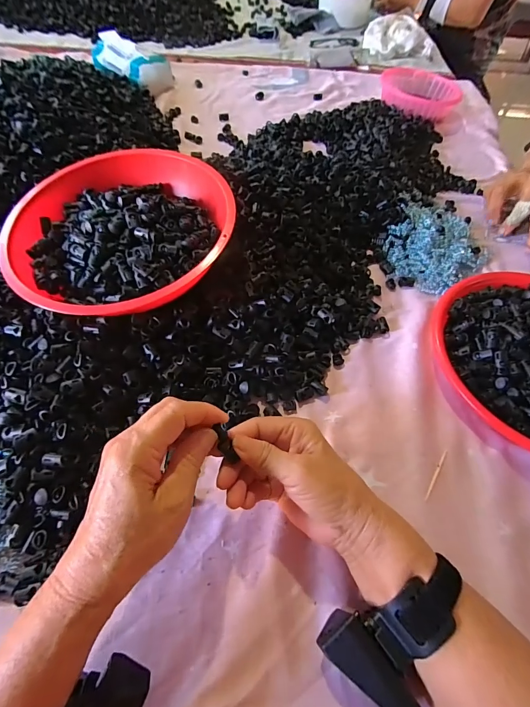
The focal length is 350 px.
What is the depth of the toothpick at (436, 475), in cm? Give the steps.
Edge pixels: (445, 450), (426, 500)
Physical size ≈ 5.3 cm
Apparent size = √((445 − 426)² + (500 − 450)²) = 53 px
Depth = focal length × physical size / apparent size = 350 × 5.3 / 53 = 35.0 cm
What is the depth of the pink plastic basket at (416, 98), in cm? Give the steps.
Edge pixels: (380, 76), (460, 102)
Physical size ≈ 18.2 cm
Apparent size = √((460 − 380)² + (102 − 76)²) = 84 px
Depth = focal length × physical size / apparent size = 350 × 18.2 / 84 = 75.8 cm
